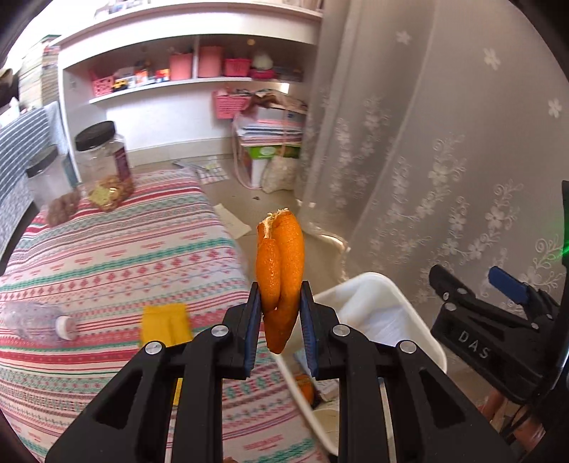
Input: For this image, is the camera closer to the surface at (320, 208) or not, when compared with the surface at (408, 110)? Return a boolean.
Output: false
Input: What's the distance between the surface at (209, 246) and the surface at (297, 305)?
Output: About 24.5 centimeters, straight-line.
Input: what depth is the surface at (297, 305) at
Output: Its depth is about 10.9 centimeters.
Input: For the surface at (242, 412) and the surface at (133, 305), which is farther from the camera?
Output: the surface at (133, 305)
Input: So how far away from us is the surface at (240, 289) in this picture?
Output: Roughly 28.0 centimeters from the viewpoint.
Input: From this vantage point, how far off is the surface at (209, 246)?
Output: The camera is 32.3 centimeters from the surface at (209, 246).
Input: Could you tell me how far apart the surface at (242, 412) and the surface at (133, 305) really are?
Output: Estimated: 18.9 centimeters.
